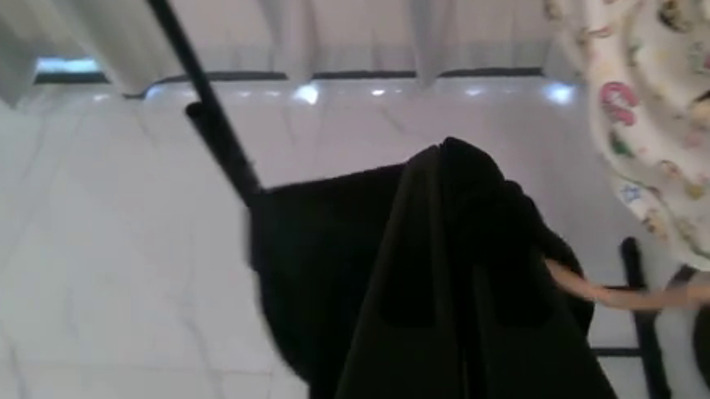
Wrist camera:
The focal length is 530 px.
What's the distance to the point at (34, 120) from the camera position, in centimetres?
171.6 cm
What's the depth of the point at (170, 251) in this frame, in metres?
1.414 m
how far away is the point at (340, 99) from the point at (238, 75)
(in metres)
0.344 m
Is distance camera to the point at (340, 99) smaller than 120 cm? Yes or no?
no
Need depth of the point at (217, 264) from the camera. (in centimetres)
137.6 cm
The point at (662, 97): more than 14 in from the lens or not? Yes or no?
yes
